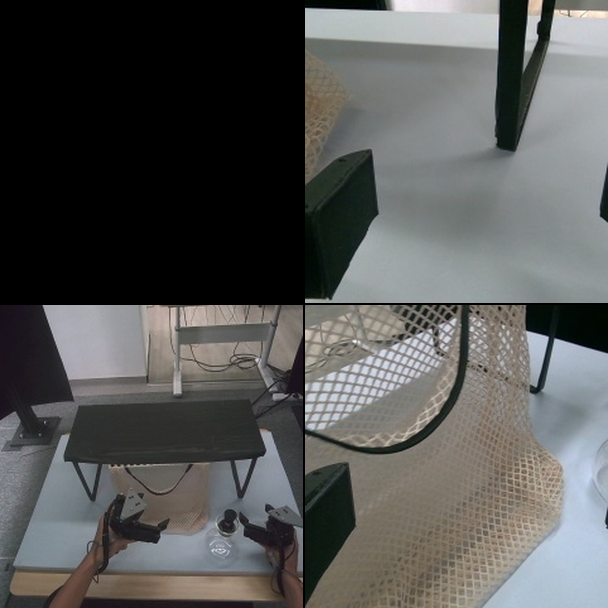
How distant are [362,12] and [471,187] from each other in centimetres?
42.1

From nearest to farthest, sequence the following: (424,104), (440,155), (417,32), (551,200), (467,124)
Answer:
(551,200) → (440,155) → (467,124) → (424,104) → (417,32)

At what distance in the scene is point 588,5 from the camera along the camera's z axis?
5.100 feet

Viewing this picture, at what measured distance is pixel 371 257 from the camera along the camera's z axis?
0.138 metres

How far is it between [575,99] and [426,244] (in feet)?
0.536

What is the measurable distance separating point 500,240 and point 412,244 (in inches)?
1.70

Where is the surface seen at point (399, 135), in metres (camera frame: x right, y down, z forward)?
(-0.041, -0.012, 0.209)

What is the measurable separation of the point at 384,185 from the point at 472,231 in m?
0.062

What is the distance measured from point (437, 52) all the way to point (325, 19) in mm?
243

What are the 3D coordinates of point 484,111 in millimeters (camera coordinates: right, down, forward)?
(22, -31, 223)

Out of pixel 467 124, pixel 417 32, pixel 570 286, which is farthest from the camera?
pixel 417 32

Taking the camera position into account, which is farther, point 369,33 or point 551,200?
point 369,33

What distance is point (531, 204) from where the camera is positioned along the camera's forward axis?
0.153m

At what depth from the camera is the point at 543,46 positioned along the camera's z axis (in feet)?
0.971

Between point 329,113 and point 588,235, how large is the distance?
17.3cm

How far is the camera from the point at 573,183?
0.526ft

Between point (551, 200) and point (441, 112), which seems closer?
point (551, 200)

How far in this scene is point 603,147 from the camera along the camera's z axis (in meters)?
0.181

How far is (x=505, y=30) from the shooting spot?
131 mm

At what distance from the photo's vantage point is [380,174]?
180 mm

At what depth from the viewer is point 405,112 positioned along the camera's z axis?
23.0 cm

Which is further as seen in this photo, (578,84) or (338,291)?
(578,84)

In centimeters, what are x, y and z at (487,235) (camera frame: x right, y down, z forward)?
(1.5, 4.1, 14.1)
